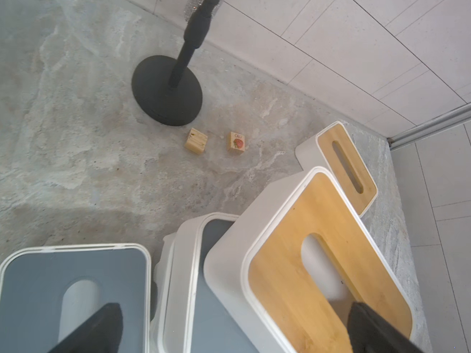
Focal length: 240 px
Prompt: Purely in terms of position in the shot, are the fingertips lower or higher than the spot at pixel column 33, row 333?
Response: Higher.

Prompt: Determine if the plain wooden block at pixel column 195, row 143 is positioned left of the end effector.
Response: Yes.

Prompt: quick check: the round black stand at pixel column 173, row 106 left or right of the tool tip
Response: Left.

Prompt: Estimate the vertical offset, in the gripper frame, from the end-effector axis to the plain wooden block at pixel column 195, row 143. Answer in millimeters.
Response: Down by 43 millimeters.

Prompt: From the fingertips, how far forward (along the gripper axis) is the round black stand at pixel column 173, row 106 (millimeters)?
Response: 319 millimeters.

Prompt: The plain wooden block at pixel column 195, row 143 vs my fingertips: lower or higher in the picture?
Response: Higher.

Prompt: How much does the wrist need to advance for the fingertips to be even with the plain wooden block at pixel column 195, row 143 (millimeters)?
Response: 294 millimeters.

